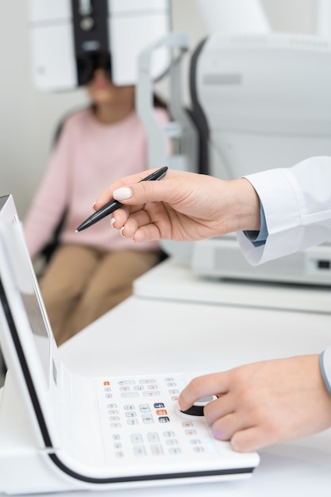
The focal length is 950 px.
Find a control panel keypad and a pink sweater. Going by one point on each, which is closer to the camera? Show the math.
Control panel keypad: at (148, 419), depth ~ 111.3 cm
Pink sweater: at (86, 180), depth ~ 255.5 cm
Comparison: 111.3 < 255.5
Answer: control panel keypad
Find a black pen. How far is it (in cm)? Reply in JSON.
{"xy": [116, 202], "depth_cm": 123.1}
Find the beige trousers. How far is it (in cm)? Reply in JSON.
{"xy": [88, 284], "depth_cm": 233.7}
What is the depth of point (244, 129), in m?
1.69
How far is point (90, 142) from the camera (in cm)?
257.5
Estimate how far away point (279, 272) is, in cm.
164.5
